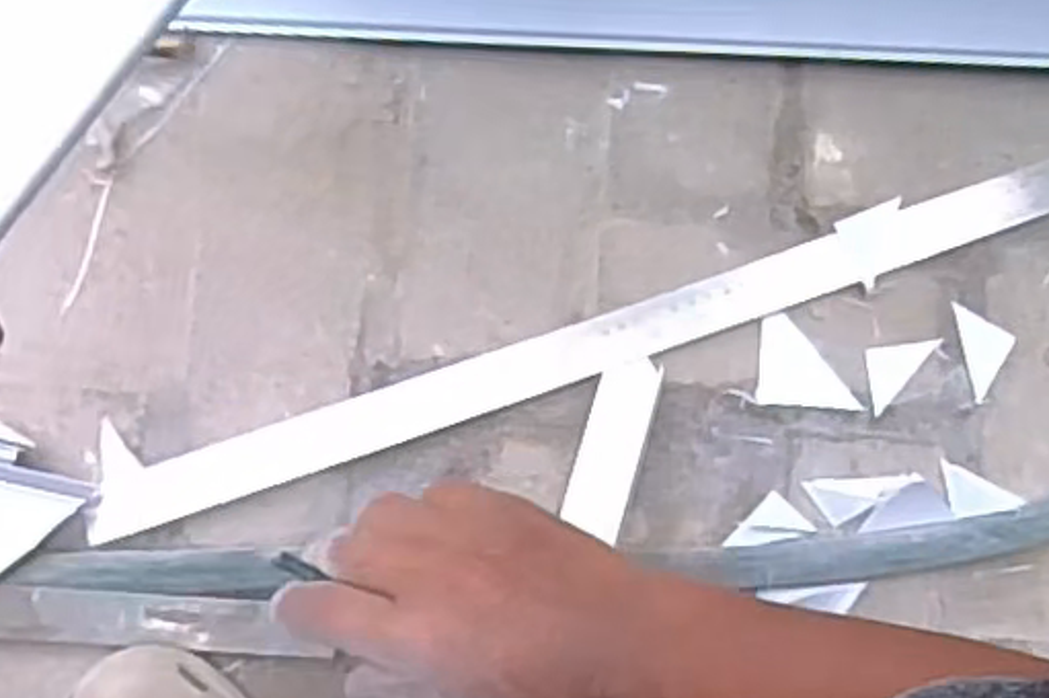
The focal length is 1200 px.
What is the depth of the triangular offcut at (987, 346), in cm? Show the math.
Edge pixels: (959, 303), (982, 404)
True size: about 5.7 cm
Size in the image = sqrt((982 - 959)^2 + (404 - 303)^2) = 104 px
Distance from the camera = focal length * true size / size in the image = 1200 * 5.7 / 104 = 65.8 cm
